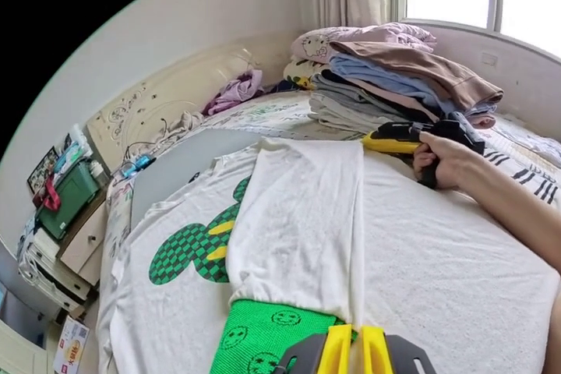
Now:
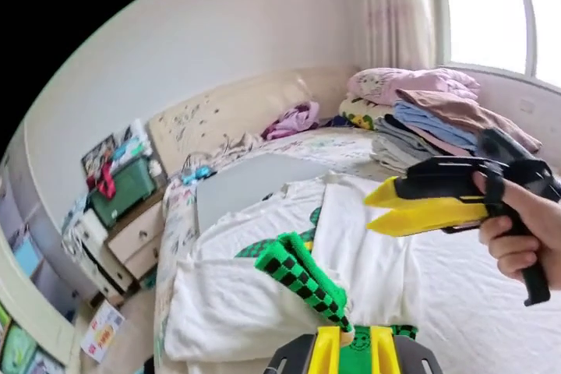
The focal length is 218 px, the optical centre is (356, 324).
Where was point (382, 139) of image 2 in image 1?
[320, 96]
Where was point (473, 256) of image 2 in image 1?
[419, 215]
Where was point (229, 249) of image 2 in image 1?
[154, 244]
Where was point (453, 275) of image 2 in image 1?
[390, 240]
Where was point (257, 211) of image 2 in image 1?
[182, 196]
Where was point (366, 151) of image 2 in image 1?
[306, 111]
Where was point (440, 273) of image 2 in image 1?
[374, 239]
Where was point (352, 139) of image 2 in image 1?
[295, 101]
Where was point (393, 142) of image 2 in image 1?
[332, 97]
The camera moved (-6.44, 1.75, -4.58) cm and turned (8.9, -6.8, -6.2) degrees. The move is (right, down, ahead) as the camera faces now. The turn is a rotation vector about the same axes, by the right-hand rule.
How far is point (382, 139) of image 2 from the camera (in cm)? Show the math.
Same point in image 1: (320, 96)
Lens distortion: too large to triangulate
Depth by eye ≈ 58.6 cm
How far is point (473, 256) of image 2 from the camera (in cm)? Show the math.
Same point in image 1: (419, 215)
Lens distortion: too large to triangulate
Depth by eye ≈ 32.8 cm
